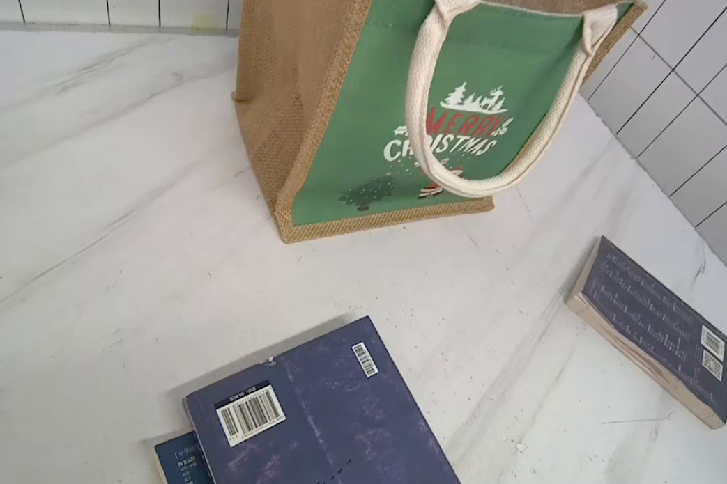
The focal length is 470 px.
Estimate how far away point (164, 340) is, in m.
0.333
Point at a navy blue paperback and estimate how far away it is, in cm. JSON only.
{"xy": [188, 479], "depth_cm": 28.2}
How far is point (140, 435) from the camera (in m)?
0.297
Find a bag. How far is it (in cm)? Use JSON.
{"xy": [411, 81], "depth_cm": 28.1}
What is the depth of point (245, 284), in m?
0.379
